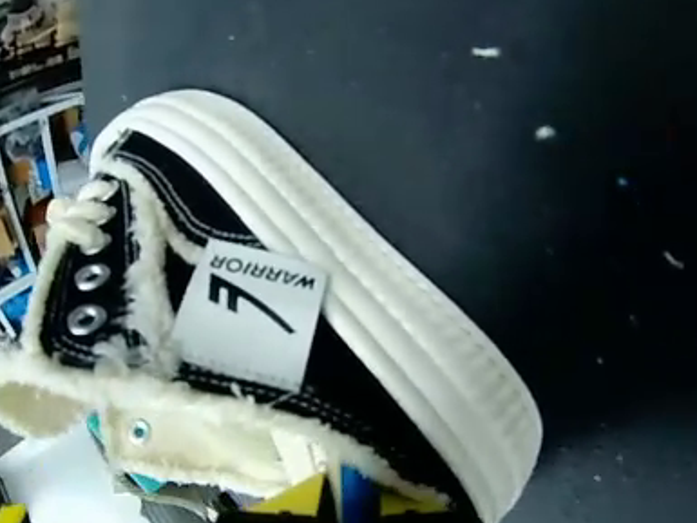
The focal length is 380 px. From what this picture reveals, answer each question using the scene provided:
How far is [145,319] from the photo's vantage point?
0.086 metres

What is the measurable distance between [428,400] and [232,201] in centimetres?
8.1

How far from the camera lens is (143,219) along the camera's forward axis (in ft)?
0.364

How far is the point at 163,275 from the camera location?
0.323ft

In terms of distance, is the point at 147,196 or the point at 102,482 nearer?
the point at 147,196

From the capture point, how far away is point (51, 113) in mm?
1779

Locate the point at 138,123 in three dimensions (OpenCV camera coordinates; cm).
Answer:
(-8.9, -6.4, 13.9)

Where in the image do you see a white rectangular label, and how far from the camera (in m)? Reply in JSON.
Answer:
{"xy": [250, 310], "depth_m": 0.090}

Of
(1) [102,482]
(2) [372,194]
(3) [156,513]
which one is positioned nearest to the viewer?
(2) [372,194]

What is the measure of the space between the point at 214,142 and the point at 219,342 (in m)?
0.077

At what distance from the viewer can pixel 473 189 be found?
0.300ft

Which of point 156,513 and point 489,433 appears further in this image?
point 156,513

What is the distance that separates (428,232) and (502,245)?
0.074 ft

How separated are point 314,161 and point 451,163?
52 mm

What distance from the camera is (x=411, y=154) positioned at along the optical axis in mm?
101

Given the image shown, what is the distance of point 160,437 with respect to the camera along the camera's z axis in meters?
0.126

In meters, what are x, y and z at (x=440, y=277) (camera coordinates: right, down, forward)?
(0.027, 0.004, 0.109)

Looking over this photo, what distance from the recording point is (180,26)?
15.4 cm
